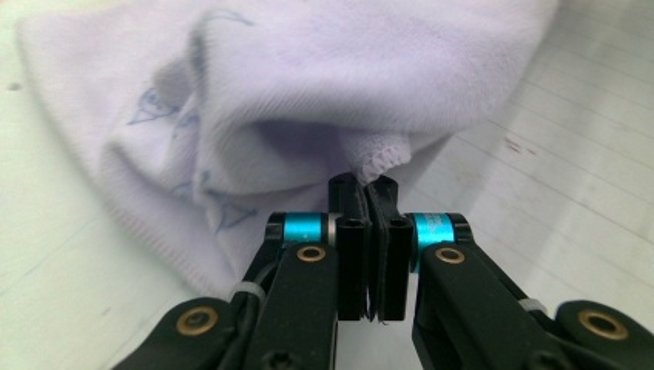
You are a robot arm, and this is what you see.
Hey, which is nearer the camera, the point at x=74, y=173 or the point at x=324, y=306?

point at x=324, y=306

please estimate depth for the point at x=431, y=162
(Unit: cm) Digits only.

16.5

What is the direct line distance between the point at x=346, y=353 and the point at x=87, y=16? (Unit: cm) Digits only.

27.4

Estimate how far from the lens the point at x=87, y=16 is. (Unit: cm) Digits only.

23.2

What is the true 3D distance from the point at x=431, y=162 to the point at x=324, y=306? (Unit: cm) Digits only.

12.3

Distance of the point at x=594, y=134 from the lens? (Unit: cm) Digits only.

17.1

Find the depth of the point at x=503, y=219. (Unit: cm) Digits only.

15.0

